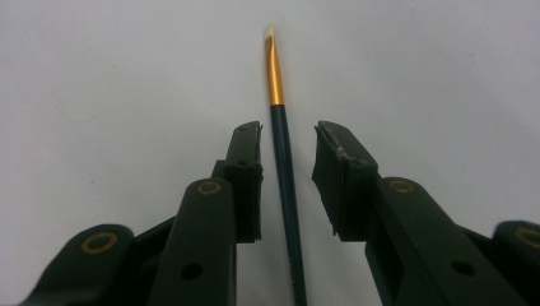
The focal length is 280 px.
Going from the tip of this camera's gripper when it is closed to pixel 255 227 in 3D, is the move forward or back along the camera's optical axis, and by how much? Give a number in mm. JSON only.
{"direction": "back", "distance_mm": 29}

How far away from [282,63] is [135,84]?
7.7 centimetres

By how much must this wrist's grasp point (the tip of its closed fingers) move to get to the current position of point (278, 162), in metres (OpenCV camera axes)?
(-0.005, -0.002, 0.025)

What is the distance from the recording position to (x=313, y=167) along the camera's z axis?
5.21 inches

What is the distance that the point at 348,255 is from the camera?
0.134 meters

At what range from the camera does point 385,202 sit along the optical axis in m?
0.070

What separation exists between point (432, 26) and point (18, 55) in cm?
22.0

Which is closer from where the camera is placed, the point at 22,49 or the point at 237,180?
the point at 237,180

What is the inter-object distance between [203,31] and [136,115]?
0.056 meters

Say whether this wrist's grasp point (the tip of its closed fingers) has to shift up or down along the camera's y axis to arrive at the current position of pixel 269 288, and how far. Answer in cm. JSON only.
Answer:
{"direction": "down", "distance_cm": 5.9}

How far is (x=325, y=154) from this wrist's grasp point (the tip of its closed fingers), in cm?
2.0

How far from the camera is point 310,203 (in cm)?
13.7

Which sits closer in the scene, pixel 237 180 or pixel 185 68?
pixel 237 180

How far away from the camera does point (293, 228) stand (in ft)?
0.440

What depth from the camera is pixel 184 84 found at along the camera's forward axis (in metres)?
0.144

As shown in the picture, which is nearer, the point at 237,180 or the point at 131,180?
the point at 237,180

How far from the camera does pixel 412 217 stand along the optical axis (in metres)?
0.063

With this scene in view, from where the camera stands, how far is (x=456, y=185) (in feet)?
0.450

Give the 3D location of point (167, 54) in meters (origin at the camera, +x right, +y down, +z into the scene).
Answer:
(-0.054, -0.052, 0.146)

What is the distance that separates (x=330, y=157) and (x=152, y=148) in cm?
9.4

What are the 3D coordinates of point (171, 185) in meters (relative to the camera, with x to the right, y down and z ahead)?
(-0.049, 0.016, 0.139)

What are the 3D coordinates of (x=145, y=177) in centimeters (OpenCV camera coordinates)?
(-6.2, 1.3, 13.9)

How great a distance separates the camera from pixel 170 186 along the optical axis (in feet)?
0.456

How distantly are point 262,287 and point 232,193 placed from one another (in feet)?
0.265

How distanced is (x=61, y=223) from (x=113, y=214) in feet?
0.087
